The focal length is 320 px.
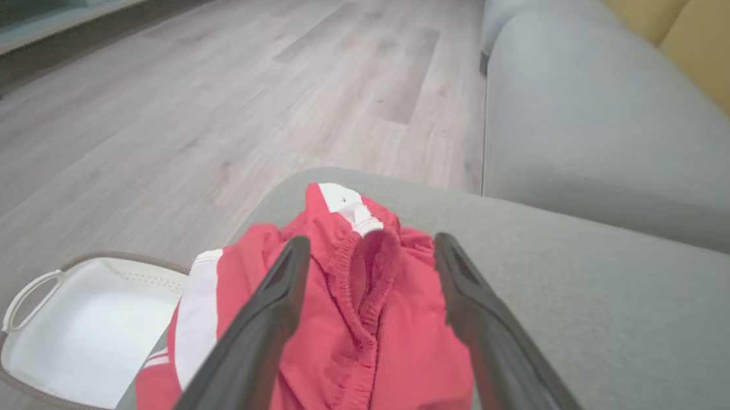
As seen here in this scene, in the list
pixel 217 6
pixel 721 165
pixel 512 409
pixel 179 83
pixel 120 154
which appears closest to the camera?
pixel 512 409

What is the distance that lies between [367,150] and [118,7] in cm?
144.3

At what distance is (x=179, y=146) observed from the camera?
1045 mm

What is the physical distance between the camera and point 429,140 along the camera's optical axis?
3.906 ft

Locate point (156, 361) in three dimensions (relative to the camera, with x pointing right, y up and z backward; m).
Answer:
(-0.163, -0.122, -0.242)

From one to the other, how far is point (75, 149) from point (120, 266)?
694mm

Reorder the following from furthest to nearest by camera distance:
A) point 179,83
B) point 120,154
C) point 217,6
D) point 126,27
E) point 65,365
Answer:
point 217,6 > point 126,27 > point 179,83 > point 120,154 > point 65,365

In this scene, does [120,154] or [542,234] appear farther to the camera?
[120,154]

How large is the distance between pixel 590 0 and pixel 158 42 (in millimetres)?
2245

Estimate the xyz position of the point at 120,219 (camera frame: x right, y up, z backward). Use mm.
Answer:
(-635, -37, -821)

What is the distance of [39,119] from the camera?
1092mm

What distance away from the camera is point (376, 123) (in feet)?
4.052

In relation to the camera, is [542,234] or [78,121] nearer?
[542,234]

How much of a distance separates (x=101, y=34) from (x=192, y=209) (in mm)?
1481

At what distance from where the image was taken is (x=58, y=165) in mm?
941

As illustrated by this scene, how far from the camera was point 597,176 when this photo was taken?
550mm

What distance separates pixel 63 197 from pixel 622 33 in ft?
6.292

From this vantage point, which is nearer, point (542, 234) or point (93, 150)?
point (542, 234)

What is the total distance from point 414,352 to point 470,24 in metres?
2.573

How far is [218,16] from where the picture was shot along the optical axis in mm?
1948

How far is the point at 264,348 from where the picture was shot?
6.8 cm

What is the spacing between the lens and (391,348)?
0.724 feet

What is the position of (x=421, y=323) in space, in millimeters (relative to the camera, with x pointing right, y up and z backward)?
(44, -91, -242)
